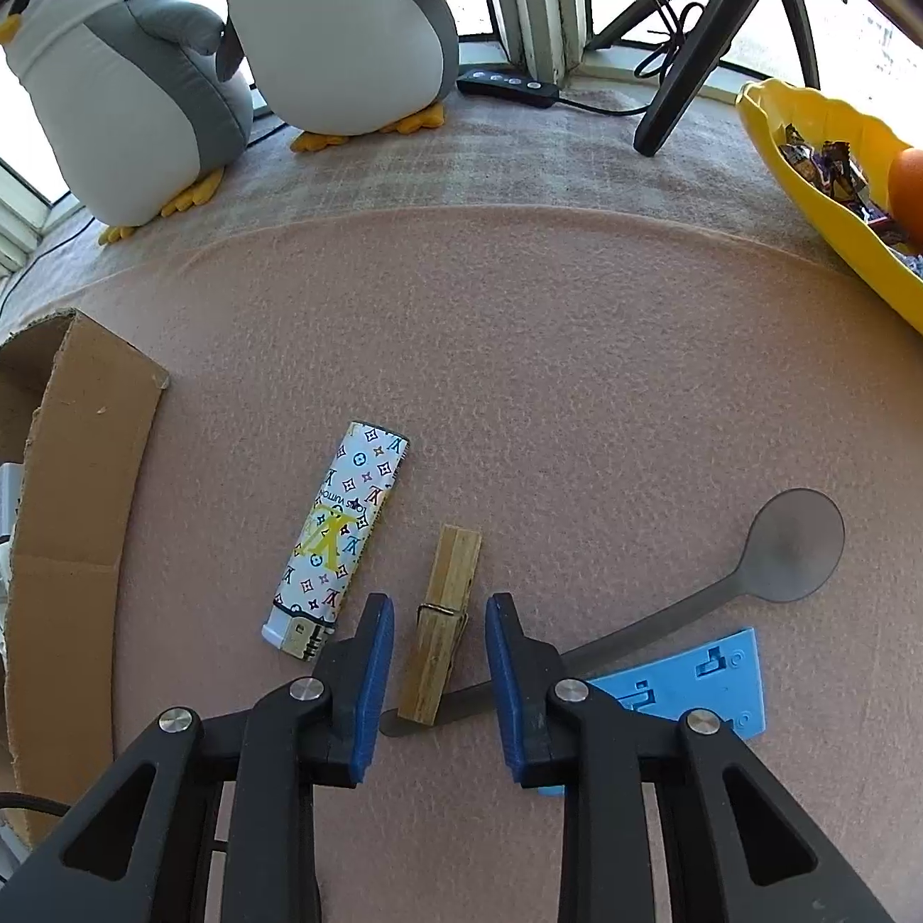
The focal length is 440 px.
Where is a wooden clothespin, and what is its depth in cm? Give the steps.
Location: (441, 616)
Edges: (417, 618), (462, 631)
Span in pixels = √((462 − 417)² + (631 − 618)²) = 47 px
Physical span ≈ 1.4 cm
Depth = focal length × physical span / span in pixels = 440 × 1.4 / 47 = 13.1 cm
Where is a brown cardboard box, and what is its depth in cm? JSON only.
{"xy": [67, 398], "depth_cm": 12.5}
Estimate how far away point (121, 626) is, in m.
0.16
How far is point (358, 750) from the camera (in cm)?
6.7
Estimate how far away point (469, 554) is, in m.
0.13
